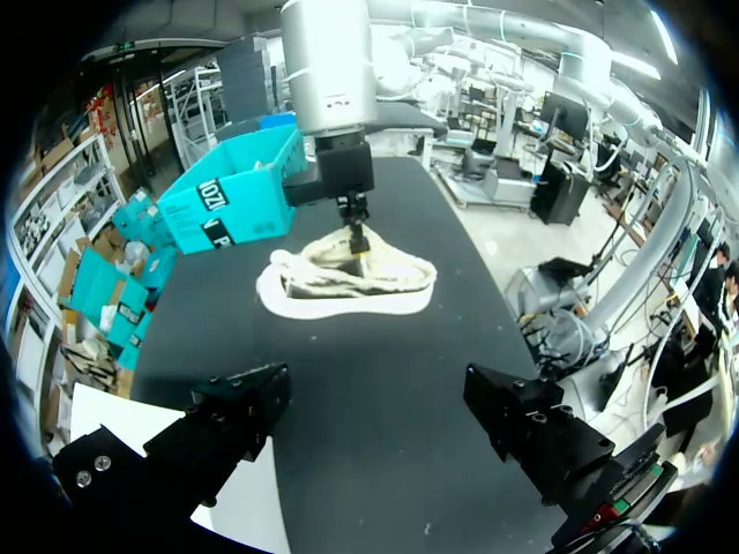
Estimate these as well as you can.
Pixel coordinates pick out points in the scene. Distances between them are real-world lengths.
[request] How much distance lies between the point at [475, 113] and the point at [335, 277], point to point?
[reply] 4218 millimeters.
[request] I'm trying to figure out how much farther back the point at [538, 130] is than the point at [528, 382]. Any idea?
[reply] 1568 millimeters.
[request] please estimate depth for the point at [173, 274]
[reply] 416 millimeters.
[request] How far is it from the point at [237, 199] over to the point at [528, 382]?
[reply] 491 millimeters.
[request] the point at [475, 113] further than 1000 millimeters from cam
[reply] Yes.
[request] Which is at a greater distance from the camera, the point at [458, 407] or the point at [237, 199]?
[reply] The point at [237, 199].
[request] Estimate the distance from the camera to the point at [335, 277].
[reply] 313 millimeters.
